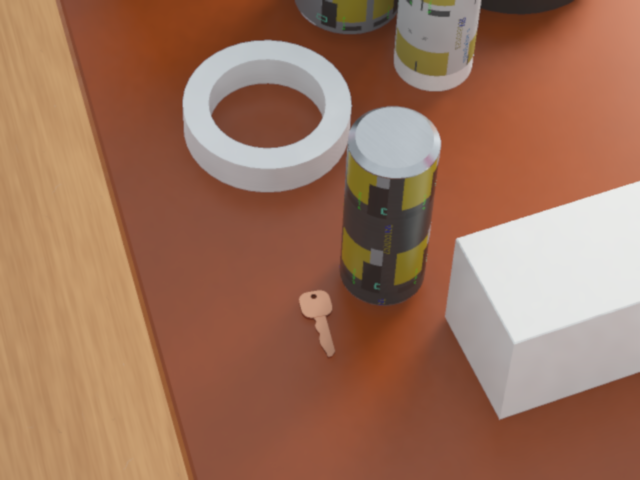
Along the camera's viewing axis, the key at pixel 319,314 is 1.24 m out.
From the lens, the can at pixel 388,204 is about 1.16 m away.
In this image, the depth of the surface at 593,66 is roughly 1.37 m.
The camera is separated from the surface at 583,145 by 1.33 m.
